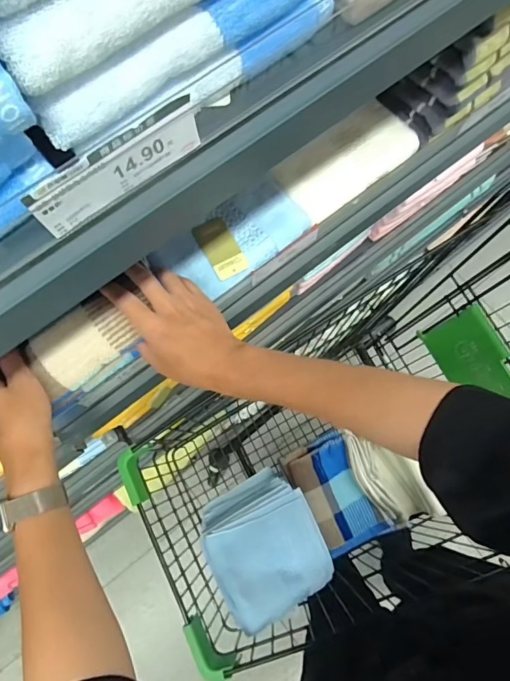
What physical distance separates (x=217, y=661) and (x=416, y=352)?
0.714 metres

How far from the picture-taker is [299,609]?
2.312ft

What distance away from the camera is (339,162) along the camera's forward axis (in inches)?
20.76

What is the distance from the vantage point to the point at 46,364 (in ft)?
1.331

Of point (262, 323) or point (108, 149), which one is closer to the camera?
point (108, 149)

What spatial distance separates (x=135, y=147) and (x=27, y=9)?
0.067 metres

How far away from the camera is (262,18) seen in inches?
8.88

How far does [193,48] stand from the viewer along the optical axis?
0.706 ft

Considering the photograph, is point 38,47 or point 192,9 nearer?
point 38,47

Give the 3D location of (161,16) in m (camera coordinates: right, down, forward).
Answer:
(-0.042, -0.146, 0.190)

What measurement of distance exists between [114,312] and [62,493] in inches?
6.79

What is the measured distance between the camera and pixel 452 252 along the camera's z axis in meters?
0.795

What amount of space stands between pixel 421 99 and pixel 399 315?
21.03 inches

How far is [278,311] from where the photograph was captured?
0.785 m

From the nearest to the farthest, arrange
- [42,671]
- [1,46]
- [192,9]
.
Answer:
[1,46]
[192,9]
[42,671]

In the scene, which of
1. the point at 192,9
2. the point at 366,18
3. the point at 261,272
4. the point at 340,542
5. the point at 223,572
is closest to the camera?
the point at 192,9

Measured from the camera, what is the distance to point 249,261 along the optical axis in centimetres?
49.8

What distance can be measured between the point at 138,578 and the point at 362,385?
4.319ft

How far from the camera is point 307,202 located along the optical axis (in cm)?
52.1

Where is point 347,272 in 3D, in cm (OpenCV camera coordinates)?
(19.0, -13.9, 86.3)

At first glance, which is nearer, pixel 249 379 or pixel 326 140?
pixel 249 379

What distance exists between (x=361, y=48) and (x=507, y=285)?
1.929 feet

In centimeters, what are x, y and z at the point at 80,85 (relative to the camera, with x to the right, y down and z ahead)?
(-8.3, -12.1, 19.9)
